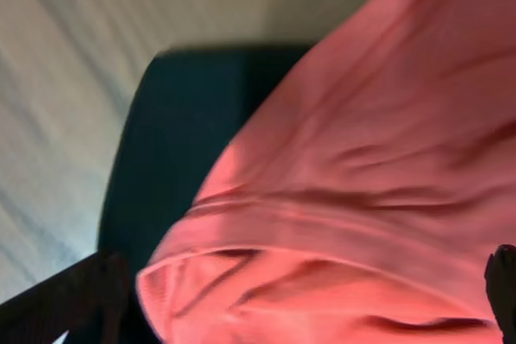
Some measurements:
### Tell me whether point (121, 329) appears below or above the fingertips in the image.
Below.

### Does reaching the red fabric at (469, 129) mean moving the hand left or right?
Right.

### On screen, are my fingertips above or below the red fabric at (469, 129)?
Below.

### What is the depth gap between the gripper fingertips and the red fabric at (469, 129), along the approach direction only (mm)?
62 mm.

